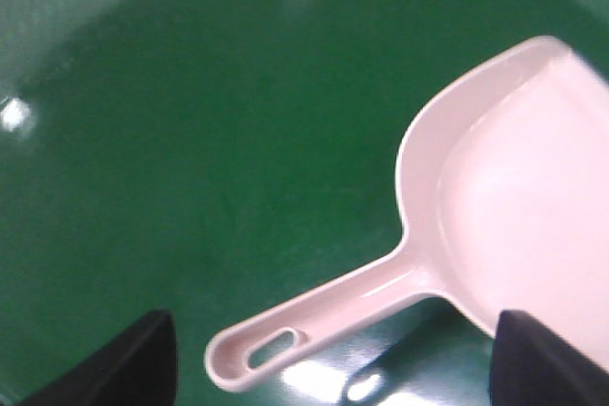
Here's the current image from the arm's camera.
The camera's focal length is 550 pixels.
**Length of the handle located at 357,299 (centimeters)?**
12.2 centimetres, roughly.

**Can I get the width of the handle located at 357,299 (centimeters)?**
It measures about 2.8 centimetres.

